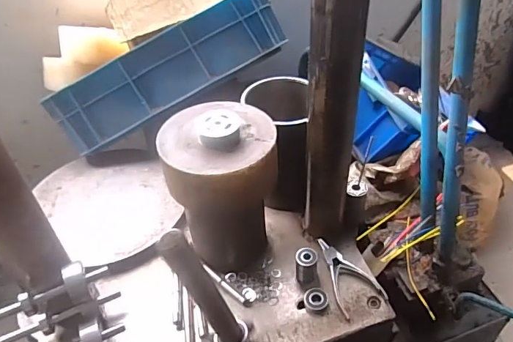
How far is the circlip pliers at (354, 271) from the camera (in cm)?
64.1
